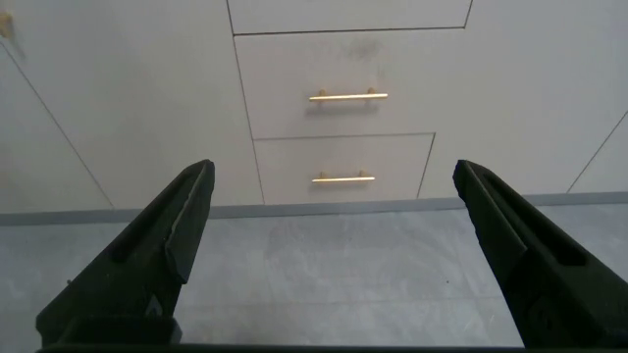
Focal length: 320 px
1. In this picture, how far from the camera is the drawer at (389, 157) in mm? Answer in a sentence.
From the viewpoint of this photo, the drawer at (389, 157) is 732 mm away.
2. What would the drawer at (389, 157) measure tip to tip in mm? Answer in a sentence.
The length of the drawer at (389, 157) is about 387 mm.
